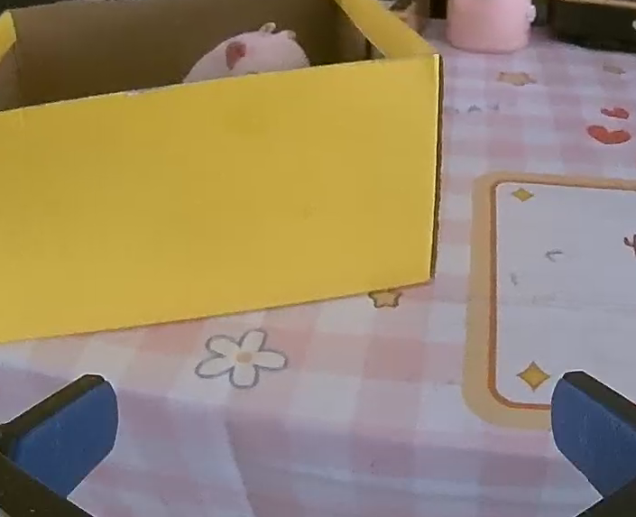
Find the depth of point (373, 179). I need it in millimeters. 295
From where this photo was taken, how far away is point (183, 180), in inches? 10.9
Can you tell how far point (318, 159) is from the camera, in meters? 0.283
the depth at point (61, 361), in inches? 11.9
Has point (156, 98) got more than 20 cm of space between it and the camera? yes
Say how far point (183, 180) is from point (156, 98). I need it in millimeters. 39
